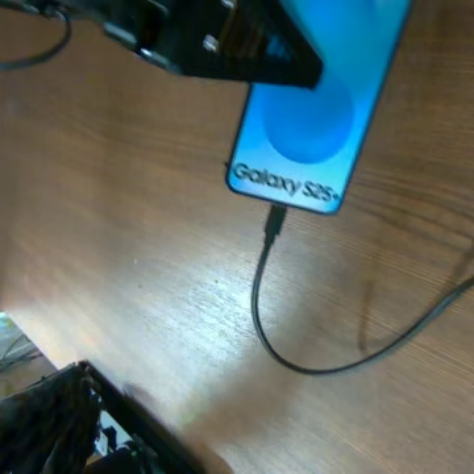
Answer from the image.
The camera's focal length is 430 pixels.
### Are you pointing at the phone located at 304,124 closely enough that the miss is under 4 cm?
yes

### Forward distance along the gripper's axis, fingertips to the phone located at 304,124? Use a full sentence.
Along the gripper's pointing direction, the phone located at 304,124 lies ahead of the fingertips by 7.3 in.

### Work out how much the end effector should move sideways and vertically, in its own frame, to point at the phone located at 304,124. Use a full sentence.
The sideways and vertical offset from the gripper's axis to the phone located at 304,124 is 0.1 in right and 1.0 in up.

